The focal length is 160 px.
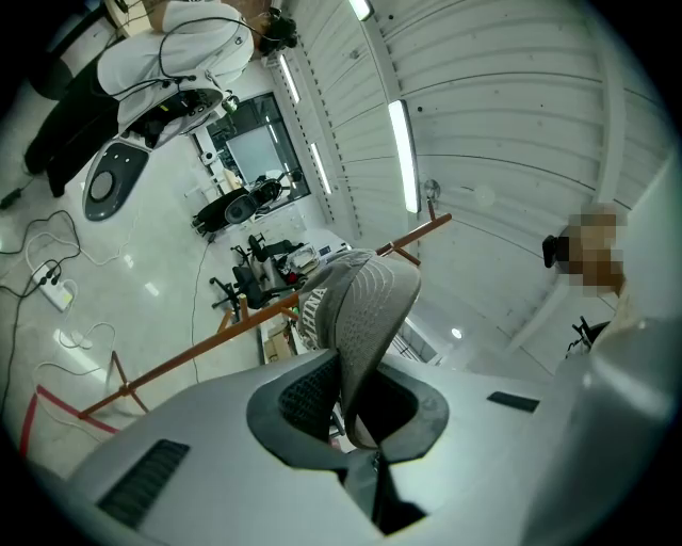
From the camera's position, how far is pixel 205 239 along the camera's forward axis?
2.05 m

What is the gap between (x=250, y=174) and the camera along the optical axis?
13.172 ft

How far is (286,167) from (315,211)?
5.588ft

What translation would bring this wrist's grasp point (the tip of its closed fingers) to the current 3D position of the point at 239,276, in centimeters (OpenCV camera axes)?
(-115.9, -0.2, 157.9)

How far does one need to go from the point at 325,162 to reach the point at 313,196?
1.61 metres

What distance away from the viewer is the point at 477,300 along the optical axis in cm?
180.5

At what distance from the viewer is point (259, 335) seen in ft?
7.50

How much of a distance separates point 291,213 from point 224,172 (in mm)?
2791

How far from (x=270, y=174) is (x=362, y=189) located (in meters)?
1.78

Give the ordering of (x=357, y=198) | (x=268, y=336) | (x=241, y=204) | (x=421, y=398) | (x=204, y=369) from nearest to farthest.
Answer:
1. (x=421, y=398)
2. (x=204, y=369)
3. (x=241, y=204)
4. (x=268, y=336)
5. (x=357, y=198)

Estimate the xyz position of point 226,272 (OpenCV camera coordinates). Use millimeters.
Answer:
(-1821, 2, 2304)

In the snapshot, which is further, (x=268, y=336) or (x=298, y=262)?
(x=298, y=262)

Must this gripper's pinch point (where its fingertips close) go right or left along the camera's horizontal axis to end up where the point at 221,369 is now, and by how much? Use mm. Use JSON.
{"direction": "left", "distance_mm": 1146}

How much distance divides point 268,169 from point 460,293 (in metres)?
5.65

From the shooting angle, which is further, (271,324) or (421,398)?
(271,324)

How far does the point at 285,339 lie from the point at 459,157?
282.9 centimetres

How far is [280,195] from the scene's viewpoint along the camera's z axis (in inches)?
82.43

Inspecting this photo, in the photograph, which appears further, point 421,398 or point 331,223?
point 331,223

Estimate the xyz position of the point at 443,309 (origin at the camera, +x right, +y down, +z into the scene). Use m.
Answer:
(1.903, 0.684, 2.605)

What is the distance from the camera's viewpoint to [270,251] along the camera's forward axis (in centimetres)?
341.7

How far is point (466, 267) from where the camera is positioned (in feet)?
5.83

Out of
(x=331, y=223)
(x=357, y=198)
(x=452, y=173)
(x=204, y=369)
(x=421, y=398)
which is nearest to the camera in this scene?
(x=421, y=398)

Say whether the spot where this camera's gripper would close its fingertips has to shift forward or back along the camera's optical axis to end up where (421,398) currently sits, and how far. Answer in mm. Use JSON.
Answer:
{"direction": "back", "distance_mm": 50}

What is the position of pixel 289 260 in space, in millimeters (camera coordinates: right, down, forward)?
(-1766, -411, 5564)

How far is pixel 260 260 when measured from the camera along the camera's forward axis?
3.35 metres

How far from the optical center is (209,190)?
107.56 inches

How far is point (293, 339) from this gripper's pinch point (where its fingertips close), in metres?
2.15
